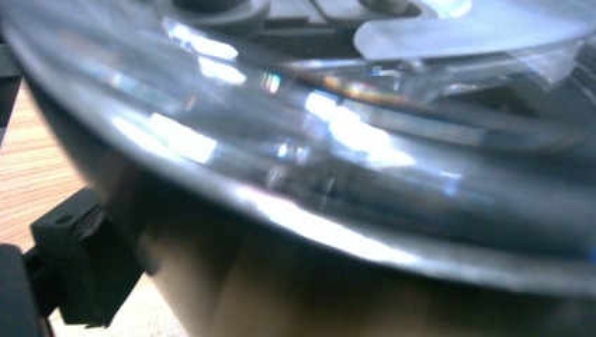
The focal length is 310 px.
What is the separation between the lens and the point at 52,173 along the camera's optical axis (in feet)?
0.668

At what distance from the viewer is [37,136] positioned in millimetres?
223

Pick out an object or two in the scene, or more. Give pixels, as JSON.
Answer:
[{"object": "pot", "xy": [316, 174]}]

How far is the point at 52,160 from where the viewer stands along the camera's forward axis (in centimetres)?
21.0

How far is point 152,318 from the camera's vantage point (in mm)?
152

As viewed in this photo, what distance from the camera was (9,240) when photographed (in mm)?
172

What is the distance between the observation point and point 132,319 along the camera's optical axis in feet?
0.498

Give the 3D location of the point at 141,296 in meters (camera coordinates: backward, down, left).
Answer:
(-0.159, 0.067, 0.082)

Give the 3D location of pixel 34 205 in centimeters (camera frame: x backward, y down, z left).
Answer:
(-18.7, 2.3, 16.3)

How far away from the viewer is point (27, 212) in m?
0.183

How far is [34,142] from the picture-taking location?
0.219 metres
